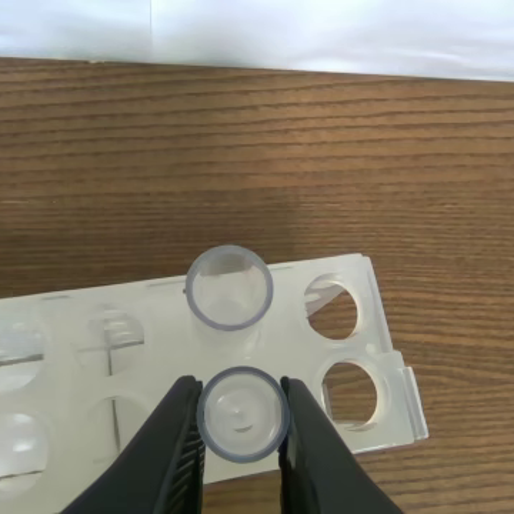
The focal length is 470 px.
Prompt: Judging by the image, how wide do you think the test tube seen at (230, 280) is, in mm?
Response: 24

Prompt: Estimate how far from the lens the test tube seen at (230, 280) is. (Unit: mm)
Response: 129

